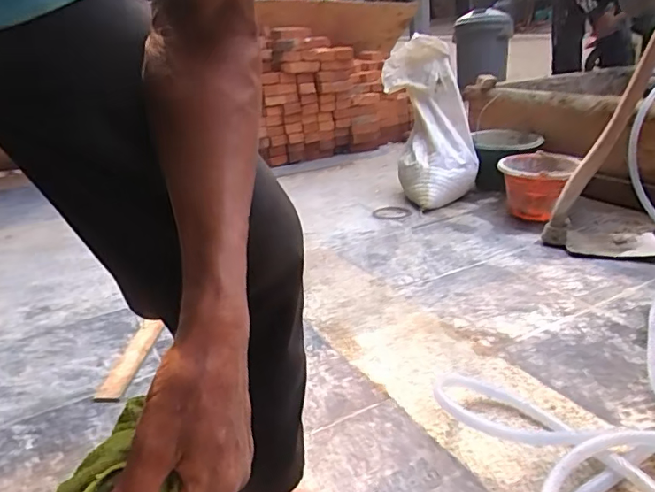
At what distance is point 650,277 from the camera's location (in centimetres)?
119.4

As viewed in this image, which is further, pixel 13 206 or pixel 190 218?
pixel 13 206

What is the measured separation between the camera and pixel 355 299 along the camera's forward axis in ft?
3.733

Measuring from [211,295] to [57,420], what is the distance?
0.744m

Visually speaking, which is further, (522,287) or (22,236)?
(22,236)

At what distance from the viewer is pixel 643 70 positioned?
3.966 feet

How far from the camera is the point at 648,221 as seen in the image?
4.969 feet

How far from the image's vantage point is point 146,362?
1025mm

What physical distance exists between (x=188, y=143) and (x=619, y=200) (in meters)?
1.632

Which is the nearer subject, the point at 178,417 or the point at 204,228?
the point at 178,417

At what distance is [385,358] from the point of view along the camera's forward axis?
1038 millimetres

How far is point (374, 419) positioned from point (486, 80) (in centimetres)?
157.4

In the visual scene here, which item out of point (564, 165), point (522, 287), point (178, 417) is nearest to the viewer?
point (178, 417)

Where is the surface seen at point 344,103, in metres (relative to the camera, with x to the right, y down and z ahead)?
(0.082, -0.678, 2.500)

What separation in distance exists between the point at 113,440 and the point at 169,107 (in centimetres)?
21.2

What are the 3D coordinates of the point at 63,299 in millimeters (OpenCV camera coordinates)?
(-633, 128, 1264)

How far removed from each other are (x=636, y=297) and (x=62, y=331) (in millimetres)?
1242

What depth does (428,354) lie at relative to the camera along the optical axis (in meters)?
0.990

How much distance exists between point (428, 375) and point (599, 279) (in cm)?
59.9

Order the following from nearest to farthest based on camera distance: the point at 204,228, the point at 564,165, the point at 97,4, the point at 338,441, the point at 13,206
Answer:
the point at 204,228, the point at 97,4, the point at 338,441, the point at 564,165, the point at 13,206

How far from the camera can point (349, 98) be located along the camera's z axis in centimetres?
249.5

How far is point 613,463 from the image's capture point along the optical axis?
0.687 m

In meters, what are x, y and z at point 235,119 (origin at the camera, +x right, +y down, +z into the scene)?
(-0.060, -0.083, 0.346)
